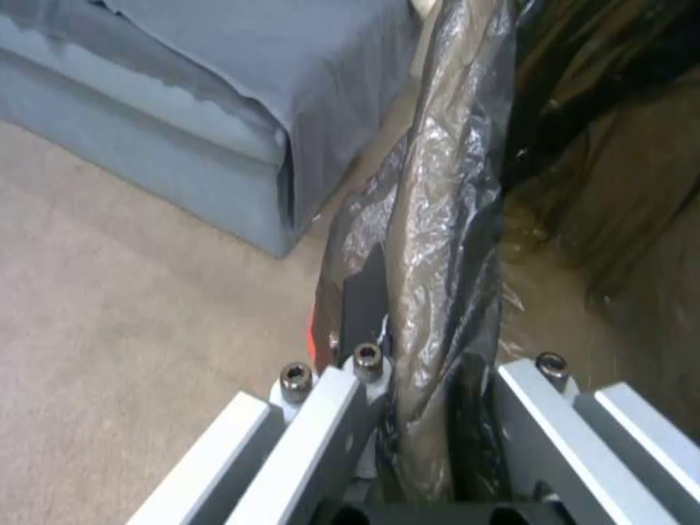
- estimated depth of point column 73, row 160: 80.0 cm
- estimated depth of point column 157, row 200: 74.6 cm
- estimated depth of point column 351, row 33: 60.0 cm
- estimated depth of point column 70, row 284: 61.1 cm
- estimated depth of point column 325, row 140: 56.4 cm
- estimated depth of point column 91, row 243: 66.7 cm
